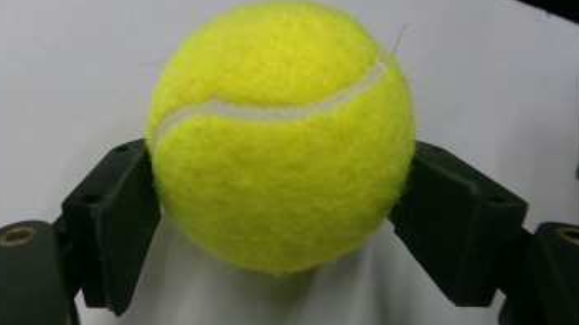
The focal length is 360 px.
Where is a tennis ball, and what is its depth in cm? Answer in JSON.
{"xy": [281, 142], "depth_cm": 5.8}
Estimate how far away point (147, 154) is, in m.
0.091
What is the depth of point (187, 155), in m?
0.064
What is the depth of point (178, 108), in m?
0.065
